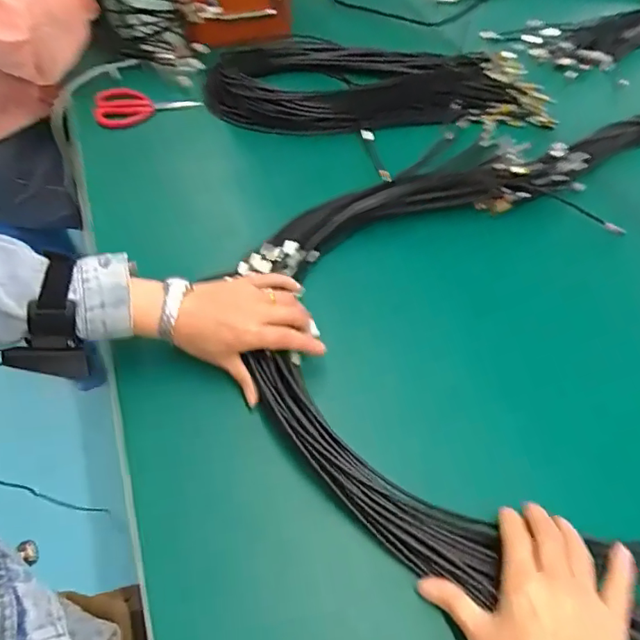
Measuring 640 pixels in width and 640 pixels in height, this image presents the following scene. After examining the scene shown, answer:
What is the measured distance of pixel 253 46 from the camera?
83.3 centimetres

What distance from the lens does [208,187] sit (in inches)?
34.30

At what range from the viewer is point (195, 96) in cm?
74.0

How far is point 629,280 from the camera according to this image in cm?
54.6

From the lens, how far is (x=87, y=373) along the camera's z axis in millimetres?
445

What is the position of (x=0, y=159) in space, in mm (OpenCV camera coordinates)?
(-545, -274, 852)

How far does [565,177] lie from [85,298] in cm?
56.9

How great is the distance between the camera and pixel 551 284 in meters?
0.553

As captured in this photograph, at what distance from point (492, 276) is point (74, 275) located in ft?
1.392

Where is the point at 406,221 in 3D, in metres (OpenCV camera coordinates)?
(0.101, -0.114, 0.583)

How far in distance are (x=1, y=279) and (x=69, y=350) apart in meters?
0.080

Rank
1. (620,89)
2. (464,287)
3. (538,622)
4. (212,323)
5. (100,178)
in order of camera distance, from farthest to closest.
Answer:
(100,178), (620,89), (464,287), (212,323), (538,622)

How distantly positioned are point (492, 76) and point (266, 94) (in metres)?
0.367

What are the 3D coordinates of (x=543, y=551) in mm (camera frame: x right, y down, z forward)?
(155, 161, 347)

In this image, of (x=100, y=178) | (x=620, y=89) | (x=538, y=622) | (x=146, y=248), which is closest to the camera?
(x=538, y=622)

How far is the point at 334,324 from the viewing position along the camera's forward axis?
59.3 cm

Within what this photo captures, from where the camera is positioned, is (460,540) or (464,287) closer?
(460,540)

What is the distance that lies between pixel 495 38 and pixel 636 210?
45.6 cm

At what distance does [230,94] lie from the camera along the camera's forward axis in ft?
2.314

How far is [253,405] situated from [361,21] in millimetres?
802

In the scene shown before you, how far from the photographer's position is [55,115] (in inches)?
32.26

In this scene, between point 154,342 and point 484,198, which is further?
point 484,198

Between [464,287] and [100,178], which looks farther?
[100,178]
